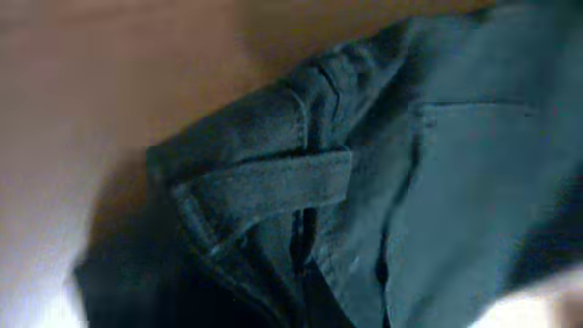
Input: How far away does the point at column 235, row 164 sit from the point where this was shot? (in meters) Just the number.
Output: 0.138
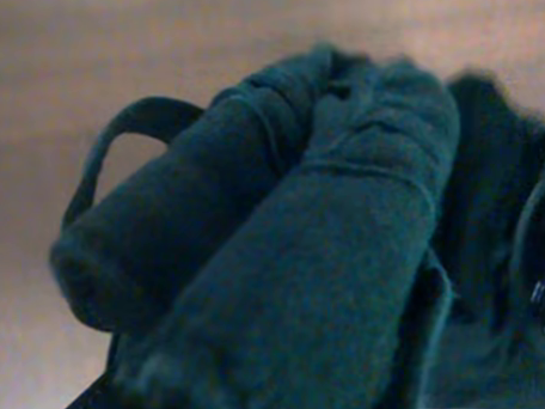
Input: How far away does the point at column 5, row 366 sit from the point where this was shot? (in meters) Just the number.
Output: 0.242
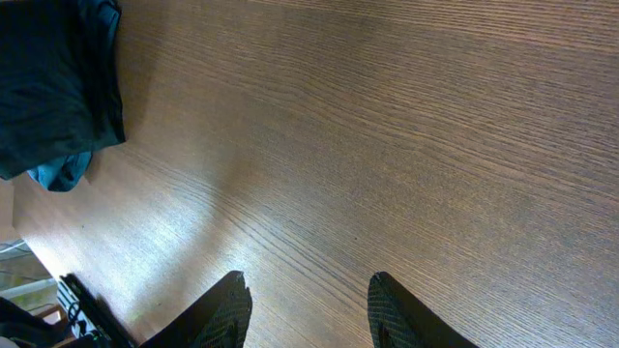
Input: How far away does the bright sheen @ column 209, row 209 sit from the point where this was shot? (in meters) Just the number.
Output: 0.426
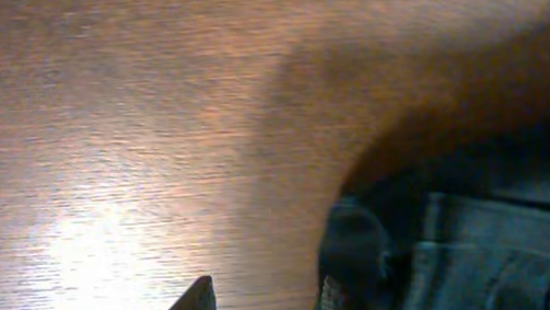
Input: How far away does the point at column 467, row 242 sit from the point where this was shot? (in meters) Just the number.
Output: 0.140
